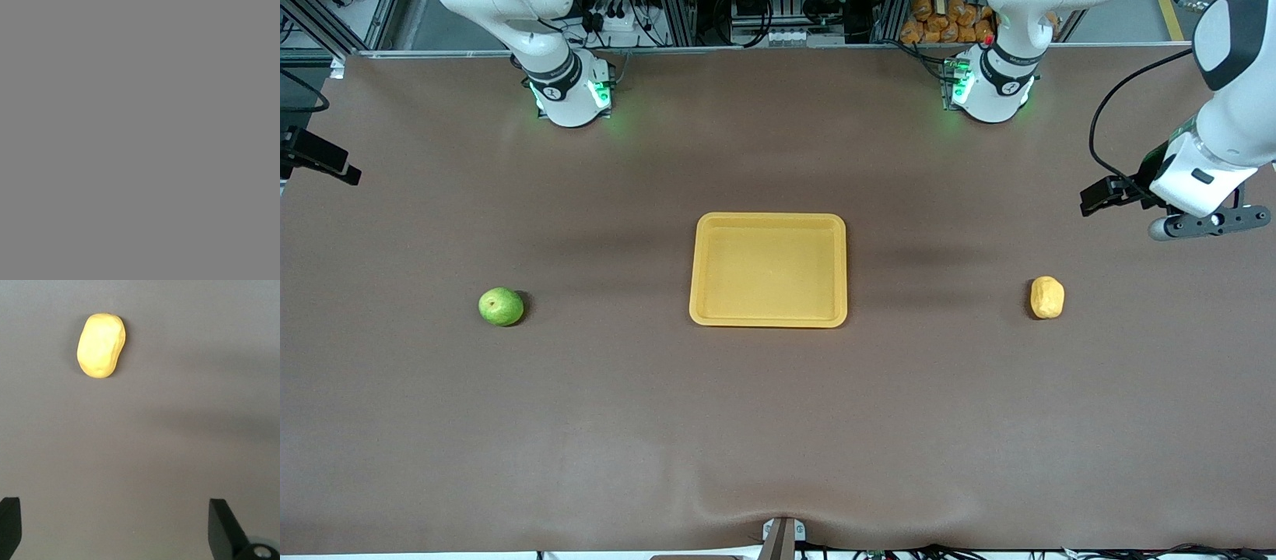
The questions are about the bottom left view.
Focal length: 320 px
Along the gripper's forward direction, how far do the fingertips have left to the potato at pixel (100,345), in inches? 11.2 inches
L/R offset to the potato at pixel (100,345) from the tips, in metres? 0.037 metres left
